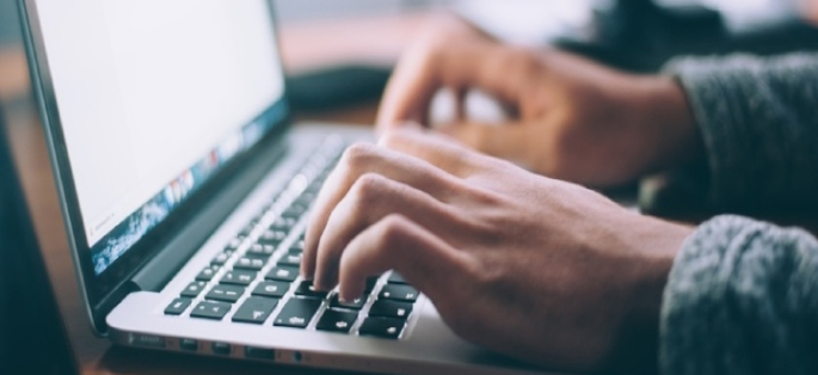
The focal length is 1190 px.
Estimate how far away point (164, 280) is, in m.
0.58
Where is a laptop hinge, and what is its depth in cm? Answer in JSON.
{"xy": [205, 222], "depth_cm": 63.2}
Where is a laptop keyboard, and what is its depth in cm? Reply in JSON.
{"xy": [280, 283], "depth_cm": 56.6}
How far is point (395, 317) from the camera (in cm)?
53.9
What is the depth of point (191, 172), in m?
0.64
